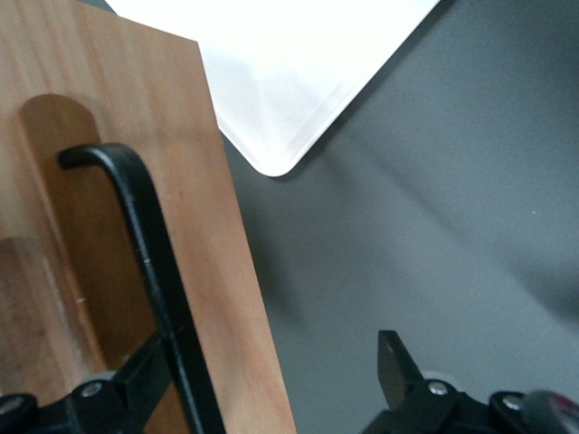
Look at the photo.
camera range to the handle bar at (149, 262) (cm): 11.4
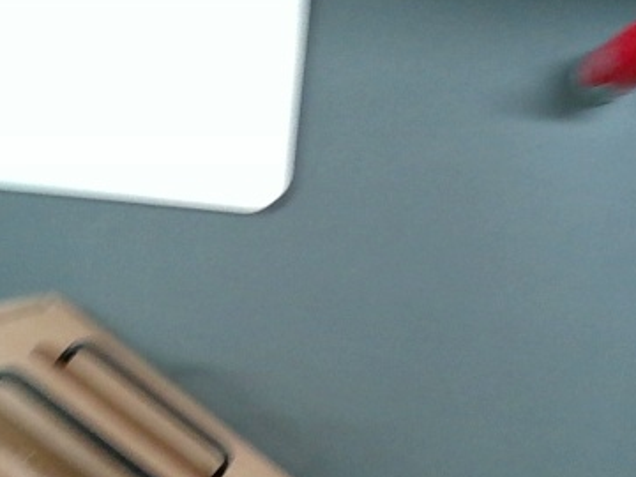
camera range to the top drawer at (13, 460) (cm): 38.5
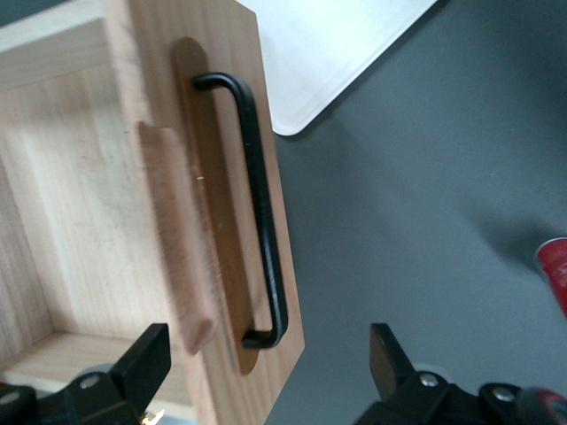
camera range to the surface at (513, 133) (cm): 35.0
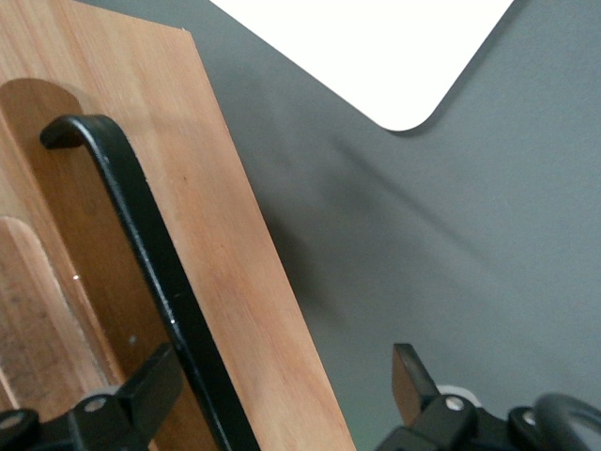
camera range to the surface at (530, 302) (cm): 31.9
